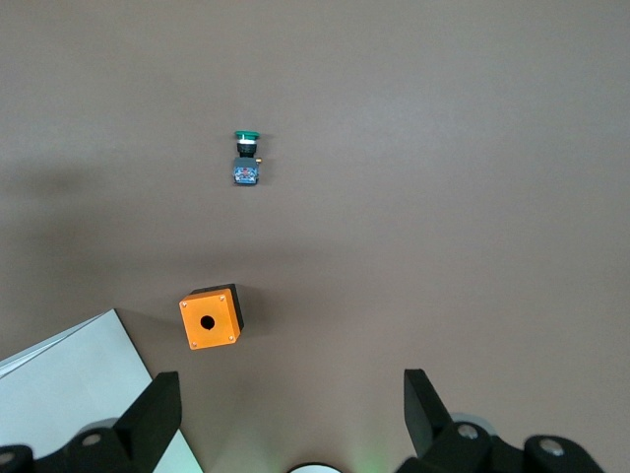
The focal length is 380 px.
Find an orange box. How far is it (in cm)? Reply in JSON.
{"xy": [211, 309], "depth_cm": 56.9}
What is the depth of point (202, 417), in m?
0.667
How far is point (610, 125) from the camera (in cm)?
57.2
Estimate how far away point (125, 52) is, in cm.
57.2
